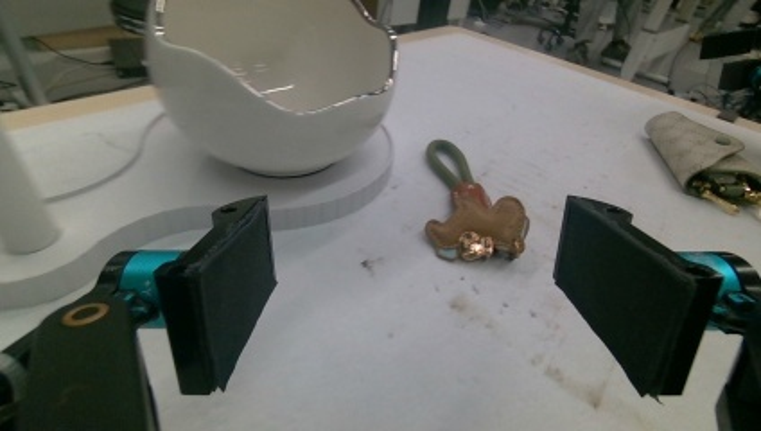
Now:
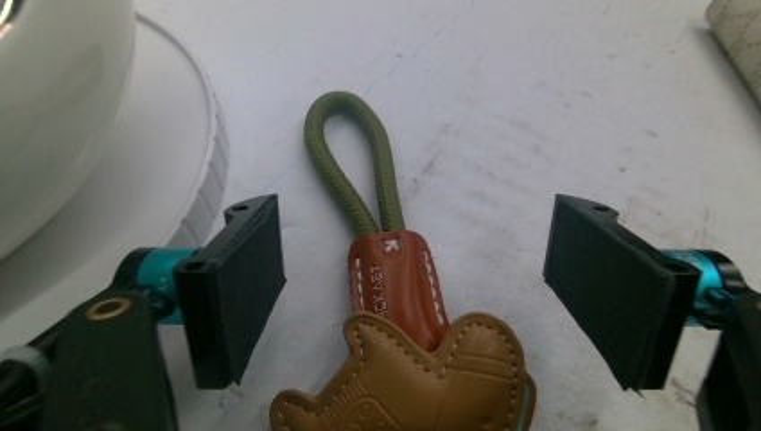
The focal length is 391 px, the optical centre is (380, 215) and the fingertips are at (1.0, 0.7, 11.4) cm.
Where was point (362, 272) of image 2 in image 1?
[458, 195]
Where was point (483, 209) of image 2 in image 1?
[510, 190]
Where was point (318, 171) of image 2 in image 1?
[432, 167]
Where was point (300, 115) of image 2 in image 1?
[422, 149]
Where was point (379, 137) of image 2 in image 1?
[460, 157]
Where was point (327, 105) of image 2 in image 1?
[436, 144]
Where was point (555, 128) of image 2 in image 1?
[550, 168]
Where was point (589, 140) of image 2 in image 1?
[569, 174]
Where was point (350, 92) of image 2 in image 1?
[447, 140]
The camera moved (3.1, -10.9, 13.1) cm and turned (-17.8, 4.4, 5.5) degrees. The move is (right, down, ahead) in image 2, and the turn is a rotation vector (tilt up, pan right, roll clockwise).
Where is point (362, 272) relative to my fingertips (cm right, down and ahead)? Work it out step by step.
In image 1: (458, 195)
Lens distortion: small
With the camera's turn undone = (458, 195) rotated by (17.8, -4.4, -5.5) degrees = (423, 62)
Disparity in y = 62 − 272 = -210 px
Pixels from centre = 62 − 215 = -153 px
Depth = (focal length × move down − pixels from centre × move ahead) / disparity = (391 × (-10.9) − (-153) × 13.1) / (-210) = (-4261.9 − (-2004.3)) / (-210) = -2257.6 / (-210) = 10.8 cm
Right of the camera = (x − centre x) × depth / focal length = (362 − 380) × 10.8 / 391 = -0.5 cm
Down from the camera = (y − centre y) × depth / focal length = (272 − 215) × 10.8 / 391 = 1.6 cm
Offset = (right, down, depth) − fingertips = (-0.5, 1.6, 10.8) − (1.0, 0.7, 11.4) = (-1.5, 0.9, -0.6) cm
Between the fingers? yes
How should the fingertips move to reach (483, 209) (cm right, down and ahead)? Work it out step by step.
In image 1: (510, 190)
Lens distortion: small
With the camera's turn undone = (510, 190) rotated by (17.8, -4.4, -5.5) degrees = (477, 52)
Disparity in y = 52 − 209 = -157 px
Pixels from centre = 52 − 215 = -163 px
Depth = (focal length × move down − pixels from centre × move ahead) / disparity = (391 × (-10.9) − (-163) × 13.1) / (-157) = (-4261.9 − (-2135.3)) / (-157) = -2126.6 / (-157) = 13.5 cm
Right of the camera = (x − centre x) × depth / focal length = (483 − 380) × 13.5 / 391 = 3.6 cm
Down from the camera = (y − centre y) × depth / focal length = (209 − 215) × 13.5 / 391 = -0.2 cm
Offset = (right, down, depth) − fingertips = (3.6, -0.2, 13.5) − (1.0, 0.7, 11.4) = (2.6, -0.9, 2.1) cm
Between the fingers? no
